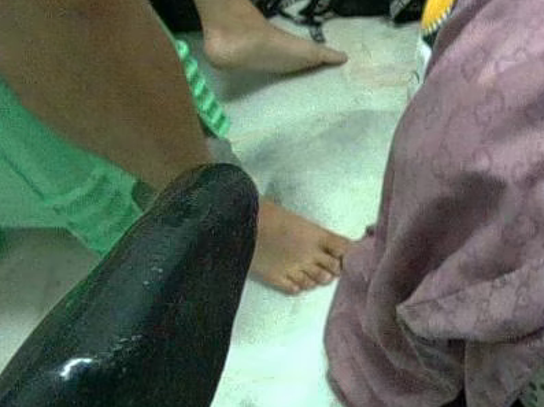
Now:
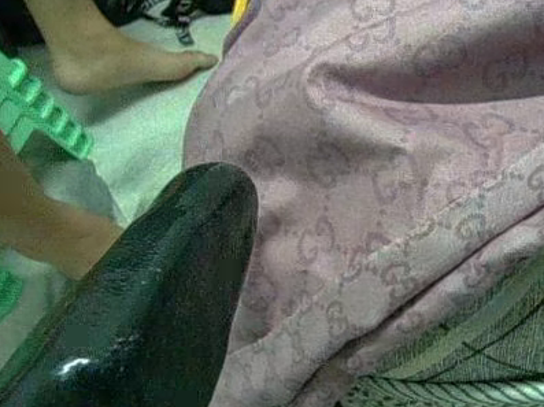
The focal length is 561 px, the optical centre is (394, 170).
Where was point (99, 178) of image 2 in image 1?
[233, 155]
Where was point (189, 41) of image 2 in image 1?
[321, 39]
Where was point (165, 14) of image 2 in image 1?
[301, 13]
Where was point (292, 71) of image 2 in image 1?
out of view
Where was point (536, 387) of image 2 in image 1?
out of view
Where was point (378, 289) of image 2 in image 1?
out of view
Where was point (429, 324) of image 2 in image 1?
out of view
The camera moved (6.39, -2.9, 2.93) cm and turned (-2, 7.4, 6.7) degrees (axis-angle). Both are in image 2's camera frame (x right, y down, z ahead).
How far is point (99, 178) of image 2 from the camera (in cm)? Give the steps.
In image 1: (233, 155)
Lens distortion: small
With the camera's turn undone = (233, 155) rotated by (2, -7.4, -6.7) degrees = (149, 158)
Disparity in x = 149 - 99 = 50 px
Pixels from centre = 149 - 394 = -245 px
Depth = (focal length * move right - pixels from centre * move ahead) / disparity = (561 * 6.39 - (-245) * 2.93) / 50 = (3584.79 - (-717.85)) / 50 = 4302.64 / 50 = 86.1 cm
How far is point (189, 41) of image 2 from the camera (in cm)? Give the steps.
In image 1: (321, 39)
Lens distortion: small
With the camera's turn undone = (321, 39) rotated by (2, -7.4, -6.7) degrees = (228, 28)
Disparity in x = 228 - 189 = 39 px
Pixels from centre = 228 - 394 = -166 px
Depth = (focal length * move right - pixels from centre * move ahead) / disparity = (561 * 6.39 - (-166) * 2.93) / 39 = (3584.79 - (-486.38)) / 39 = 4071.17 / 39 = 104.4 cm
